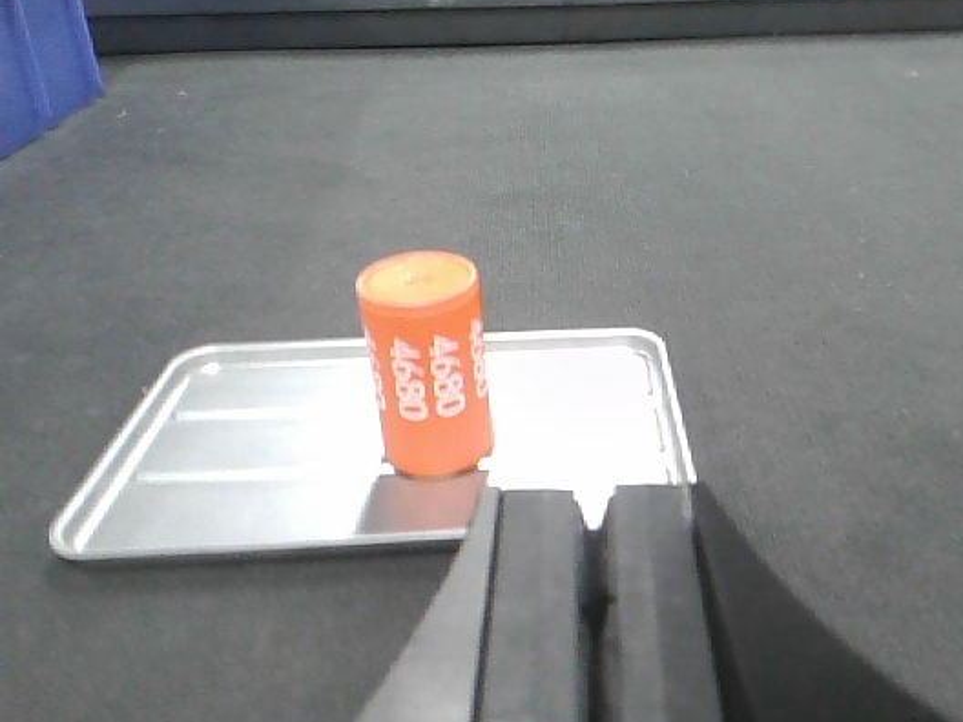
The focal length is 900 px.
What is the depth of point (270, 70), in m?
0.94
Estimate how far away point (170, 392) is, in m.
0.42
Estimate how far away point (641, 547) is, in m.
0.10
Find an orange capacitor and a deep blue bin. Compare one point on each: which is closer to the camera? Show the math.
Orange capacitor: at (420, 298), depth ≈ 33.5 cm
Deep blue bin: at (50, 75), depth ≈ 77.9 cm
Comparison: 33.5 < 77.9
Closer to the camera: orange capacitor
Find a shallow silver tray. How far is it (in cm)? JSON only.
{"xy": [248, 453], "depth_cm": 38.3}
